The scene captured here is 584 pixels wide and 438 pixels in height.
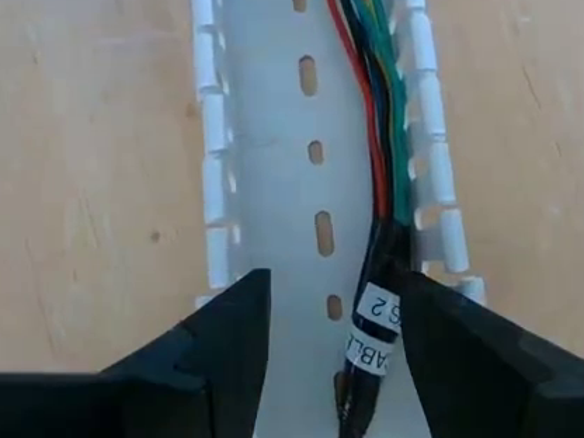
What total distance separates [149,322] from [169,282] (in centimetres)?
1.3

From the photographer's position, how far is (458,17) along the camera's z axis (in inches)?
5.47

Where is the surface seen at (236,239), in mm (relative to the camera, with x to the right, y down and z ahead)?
(-16, 6, 131)

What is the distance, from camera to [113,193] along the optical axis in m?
0.139

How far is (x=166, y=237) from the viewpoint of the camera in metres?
0.138

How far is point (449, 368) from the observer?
7.8cm

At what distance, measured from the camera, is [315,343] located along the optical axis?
0.132 m

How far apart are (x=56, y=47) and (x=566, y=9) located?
0.523 feet

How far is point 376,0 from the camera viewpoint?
13.2 centimetres

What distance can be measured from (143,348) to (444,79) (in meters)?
0.117

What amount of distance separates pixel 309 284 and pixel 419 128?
5.4 cm

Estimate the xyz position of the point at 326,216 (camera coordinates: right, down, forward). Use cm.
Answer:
(1.0, -0.1, 13.5)

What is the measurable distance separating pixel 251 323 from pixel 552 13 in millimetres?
133

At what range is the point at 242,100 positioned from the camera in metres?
0.139

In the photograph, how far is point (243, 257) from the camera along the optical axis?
13.3 cm

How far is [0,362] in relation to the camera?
13.7cm

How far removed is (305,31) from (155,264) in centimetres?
8.5

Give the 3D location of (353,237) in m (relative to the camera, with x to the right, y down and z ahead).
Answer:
(0.018, 0.006, 0.134)
